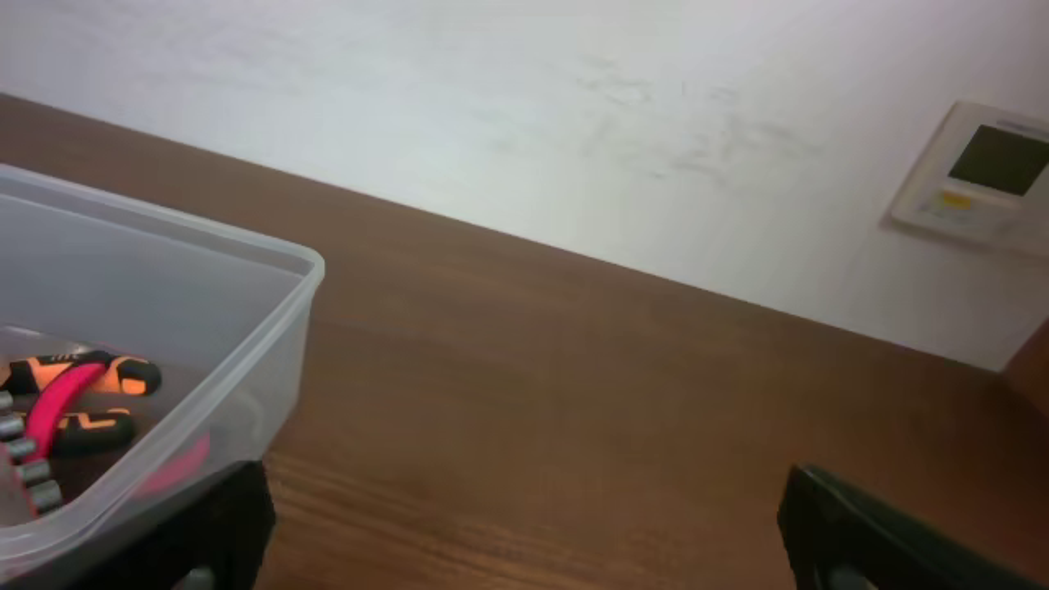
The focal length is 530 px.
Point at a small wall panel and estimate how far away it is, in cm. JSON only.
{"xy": [980, 172], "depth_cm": 52.7}
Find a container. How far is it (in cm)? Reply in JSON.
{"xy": [246, 261], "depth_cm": 28.4}
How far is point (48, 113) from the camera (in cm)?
60.4
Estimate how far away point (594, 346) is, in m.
0.46
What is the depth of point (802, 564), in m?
0.09
